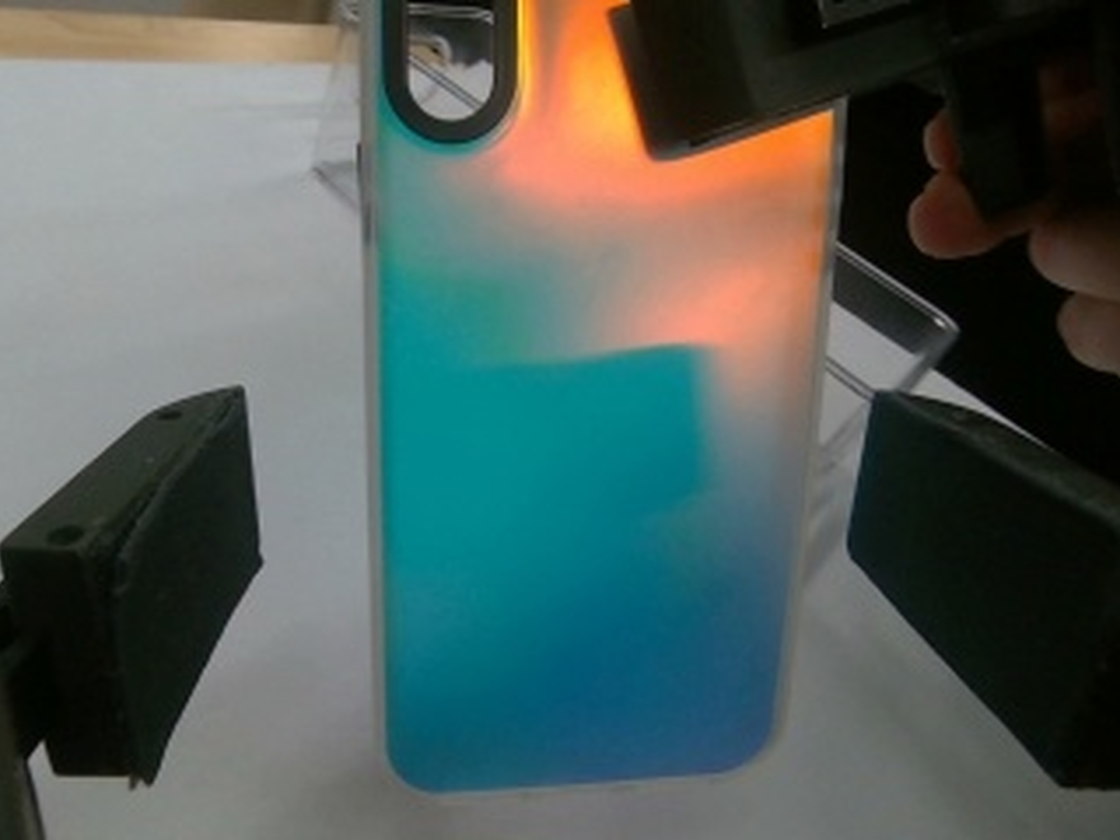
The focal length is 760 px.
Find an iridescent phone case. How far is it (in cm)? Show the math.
Location: (603, 295)
Edges: (372, 397), (813, 397)
Size in pixels = 813 - 372 = 441 px
Real size ~ 6.9 cm
Distance = focal length * real size / size in pixels = 760 * 6.9 / 441 = 11.9 cm
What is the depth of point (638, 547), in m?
0.123
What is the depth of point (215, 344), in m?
0.246
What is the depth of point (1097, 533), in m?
0.068
